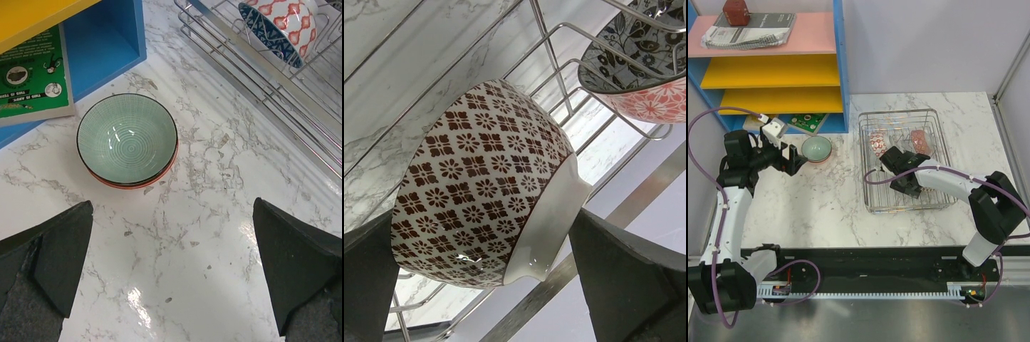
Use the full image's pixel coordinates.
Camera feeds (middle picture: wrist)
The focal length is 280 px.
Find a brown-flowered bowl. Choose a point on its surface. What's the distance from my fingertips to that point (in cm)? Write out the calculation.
Where the fingertips would meet: at (486, 210), depth ≈ 14.9 cm
Brown-flowered bowl: at (470, 185), depth ≈ 9.6 cm
Forward = object depth - fingertip depth = 9.6 - 14.9 = -5.3 cm
Right of the fingertips ≈ -0.5 cm
Down from the fingertips ≈ -1.6 cm
Distance = √(forward² + right² + down²) = √((-5.3)² + (-0.5)² + (-1.6)²) = 5.6 cm
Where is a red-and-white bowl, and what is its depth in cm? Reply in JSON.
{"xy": [663, 88], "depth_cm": 11.3}
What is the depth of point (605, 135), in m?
0.372
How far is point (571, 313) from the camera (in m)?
0.466
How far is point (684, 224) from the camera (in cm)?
46.8
